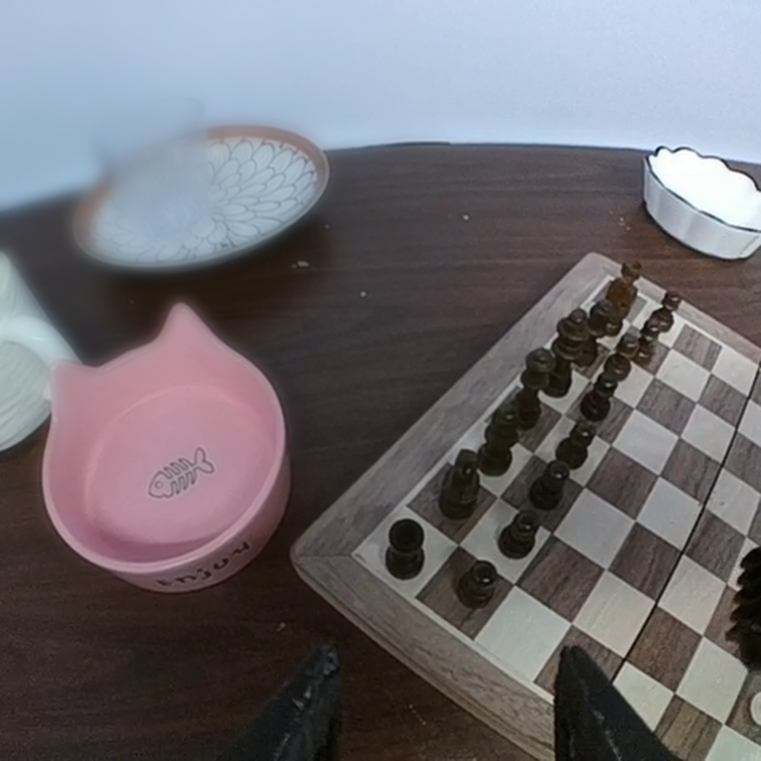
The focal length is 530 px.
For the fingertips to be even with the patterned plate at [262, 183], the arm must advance 39 cm.
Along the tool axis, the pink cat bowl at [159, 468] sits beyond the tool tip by 15 cm.
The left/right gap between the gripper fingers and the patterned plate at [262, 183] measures 16 cm left.
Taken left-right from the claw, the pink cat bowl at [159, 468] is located 15 cm left.
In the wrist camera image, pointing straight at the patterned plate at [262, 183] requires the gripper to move up.
